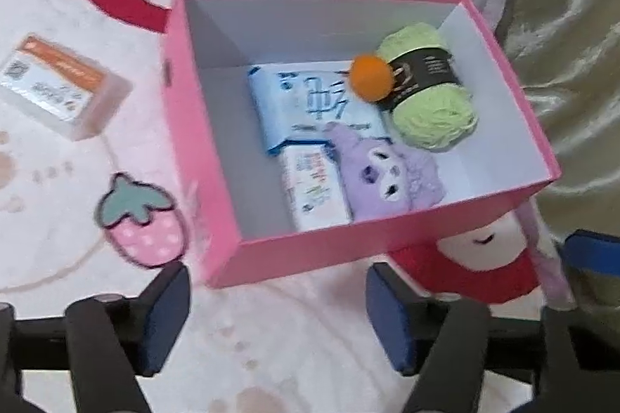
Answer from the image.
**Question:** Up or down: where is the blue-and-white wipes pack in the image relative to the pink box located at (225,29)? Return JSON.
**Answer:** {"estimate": "down"}

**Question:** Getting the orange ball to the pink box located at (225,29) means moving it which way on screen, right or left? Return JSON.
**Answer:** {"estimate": "left"}

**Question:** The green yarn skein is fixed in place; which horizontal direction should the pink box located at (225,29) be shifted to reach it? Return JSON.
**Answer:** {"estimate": "right"}

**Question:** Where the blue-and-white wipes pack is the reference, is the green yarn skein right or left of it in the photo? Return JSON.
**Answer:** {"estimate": "right"}

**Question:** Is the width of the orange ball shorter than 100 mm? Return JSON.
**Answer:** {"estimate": true}

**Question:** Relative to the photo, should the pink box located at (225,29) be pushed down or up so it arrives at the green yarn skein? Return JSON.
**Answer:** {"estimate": "down"}

